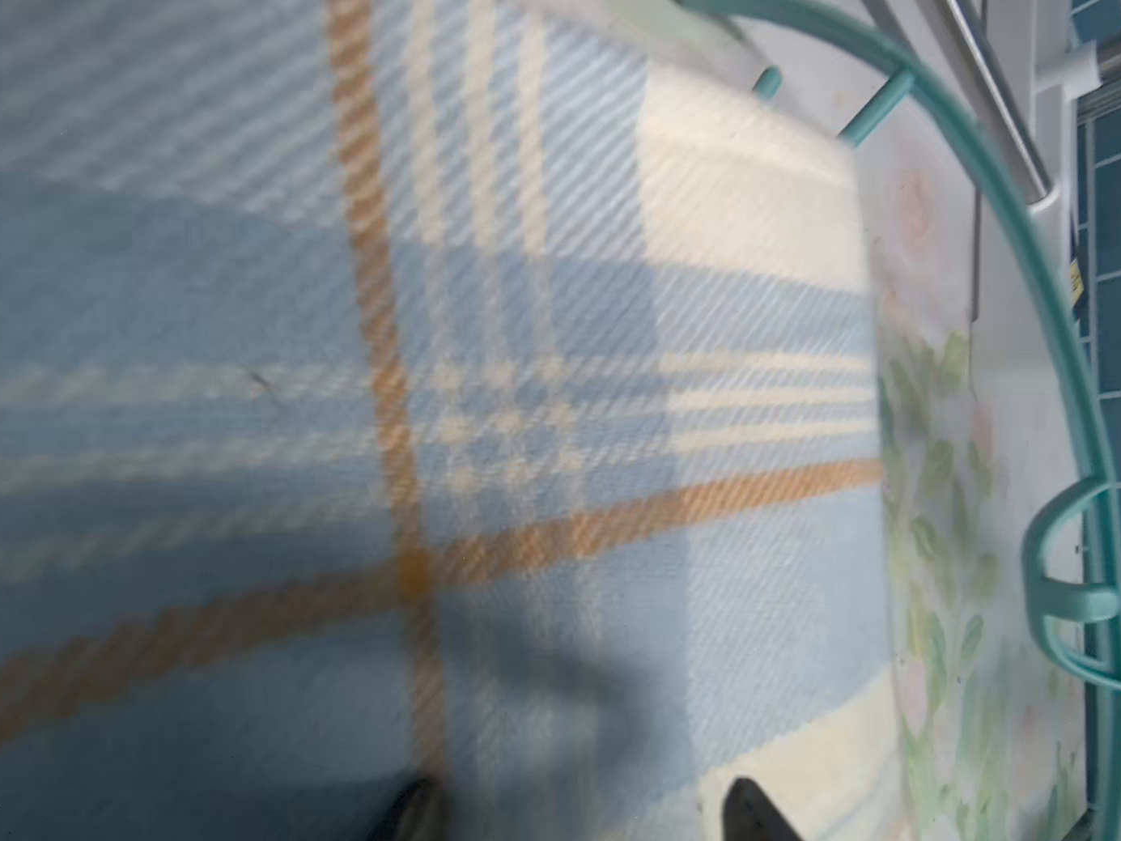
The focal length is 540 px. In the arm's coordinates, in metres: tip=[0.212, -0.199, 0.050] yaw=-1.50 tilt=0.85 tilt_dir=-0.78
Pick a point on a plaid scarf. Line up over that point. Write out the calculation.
Plaid scarf: pixel (328, 382)
Going straight down, the gripper lands at: (559, 777)
Error right in the image: about -0.041 m
Error up in the image: about 0.063 m
Image right, in the arm's axes = (cos(yaw), sin(yaw)) = (cos(-1.50), sin(-1.50)) = (0.071, -0.997)
Image up, in the arm's axes = (-sin(yaw), cos(yaw)) = (0.997, 0.071)
Move = error right * image right + error up * image up = -0.041 * (0.071, -0.997) + 0.063 * (0.997, 0.071) = (0.060, 0.045) m
Target = tip + move = (0.212, -0.199) + (0.060, 0.045) = (0.272, -0.154) m
Distance to move = sqrt(0.060^2 + 0.045^2) = 0.075 m
Lined up before moving (within 0.02 m)? 0.075 >= 0.02, so no
